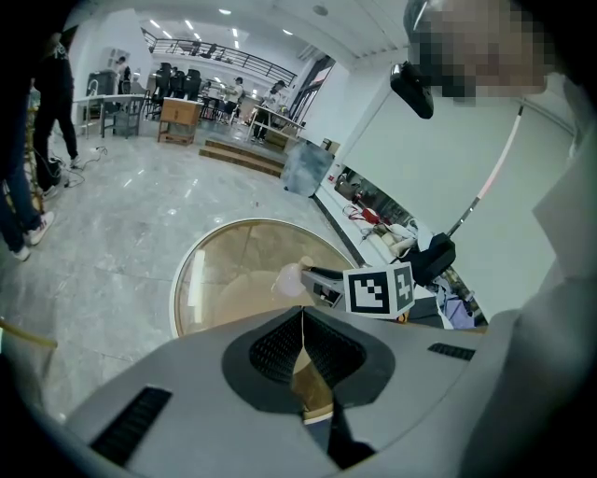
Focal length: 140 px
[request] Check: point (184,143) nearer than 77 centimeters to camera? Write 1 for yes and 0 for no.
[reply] 0
